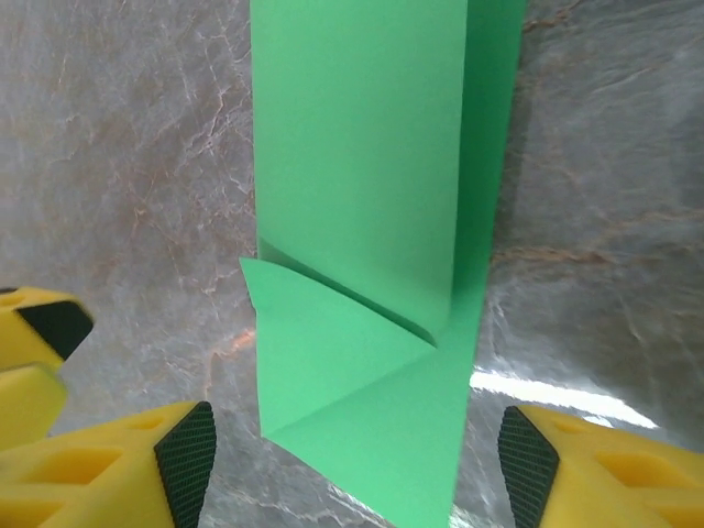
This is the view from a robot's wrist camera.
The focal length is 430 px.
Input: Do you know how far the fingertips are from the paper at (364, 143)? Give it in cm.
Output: Estimated at 8.1 cm.
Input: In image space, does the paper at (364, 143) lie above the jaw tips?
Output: Yes.
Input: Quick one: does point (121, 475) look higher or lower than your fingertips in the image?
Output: Point (121, 475) is lower in the image.
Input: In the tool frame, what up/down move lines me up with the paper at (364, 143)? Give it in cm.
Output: It's 4.7 cm up.
